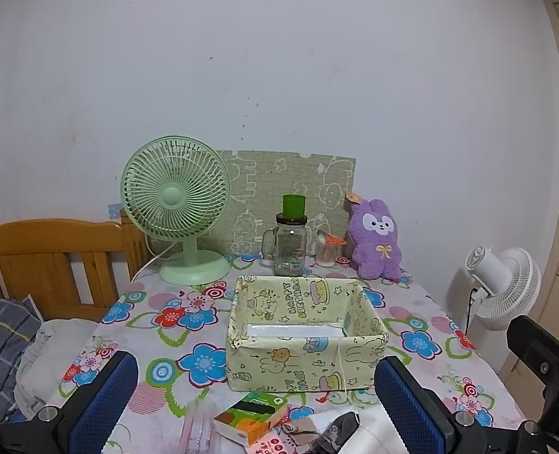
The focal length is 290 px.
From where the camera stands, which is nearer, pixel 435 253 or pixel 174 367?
pixel 174 367

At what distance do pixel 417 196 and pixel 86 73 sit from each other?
3.341ft

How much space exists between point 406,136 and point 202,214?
0.598 metres

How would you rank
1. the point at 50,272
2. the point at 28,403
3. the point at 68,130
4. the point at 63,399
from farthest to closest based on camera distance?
the point at 50,272
the point at 68,130
the point at 28,403
the point at 63,399

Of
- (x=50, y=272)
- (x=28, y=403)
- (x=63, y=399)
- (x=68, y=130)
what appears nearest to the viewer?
(x=63, y=399)

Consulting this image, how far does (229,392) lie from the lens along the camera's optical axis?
0.321m

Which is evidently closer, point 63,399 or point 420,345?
point 63,399

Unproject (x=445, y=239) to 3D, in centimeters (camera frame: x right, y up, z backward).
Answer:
(54.8, -2.1, -83.2)

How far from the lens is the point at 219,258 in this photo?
2.290ft

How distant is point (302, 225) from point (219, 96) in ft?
1.273

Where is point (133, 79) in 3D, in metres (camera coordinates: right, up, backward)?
(-0.371, 0.411, -0.619)

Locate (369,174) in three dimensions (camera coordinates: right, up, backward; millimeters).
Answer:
(250, 150, -758)

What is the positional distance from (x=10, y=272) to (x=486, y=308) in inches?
64.24

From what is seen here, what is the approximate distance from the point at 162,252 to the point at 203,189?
340 millimetres

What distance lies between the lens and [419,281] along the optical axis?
86.7cm

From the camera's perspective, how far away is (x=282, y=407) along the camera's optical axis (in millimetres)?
270

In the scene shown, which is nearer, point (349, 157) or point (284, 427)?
point (284, 427)

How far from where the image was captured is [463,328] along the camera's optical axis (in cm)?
95.4

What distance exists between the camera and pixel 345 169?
2.456 feet

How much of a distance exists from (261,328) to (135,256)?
1.506 ft

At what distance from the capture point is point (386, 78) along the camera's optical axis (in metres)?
0.682

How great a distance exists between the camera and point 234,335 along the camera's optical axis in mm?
297

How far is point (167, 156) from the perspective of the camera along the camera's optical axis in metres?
0.482
